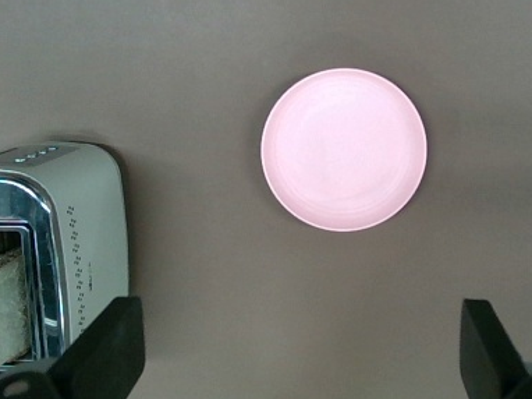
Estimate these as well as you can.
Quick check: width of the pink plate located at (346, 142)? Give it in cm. Roughly 19.8 cm.
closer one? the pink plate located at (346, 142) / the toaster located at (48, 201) The toaster is closer to the camera.
